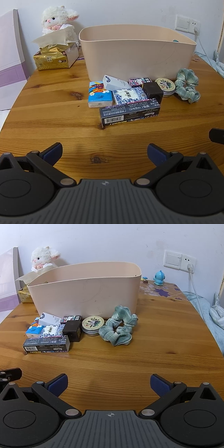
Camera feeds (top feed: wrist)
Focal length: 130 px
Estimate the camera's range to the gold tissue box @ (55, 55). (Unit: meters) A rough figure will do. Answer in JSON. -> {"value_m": 0.36}
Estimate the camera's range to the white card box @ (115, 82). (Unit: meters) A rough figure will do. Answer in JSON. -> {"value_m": 0.27}
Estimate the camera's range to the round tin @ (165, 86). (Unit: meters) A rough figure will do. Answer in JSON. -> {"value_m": 0.27}
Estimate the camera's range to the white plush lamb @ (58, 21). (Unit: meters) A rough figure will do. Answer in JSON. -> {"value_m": 0.38}
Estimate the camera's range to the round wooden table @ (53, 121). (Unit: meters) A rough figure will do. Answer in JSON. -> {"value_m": 0.25}
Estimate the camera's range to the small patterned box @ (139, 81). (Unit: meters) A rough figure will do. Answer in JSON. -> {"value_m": 0.28}
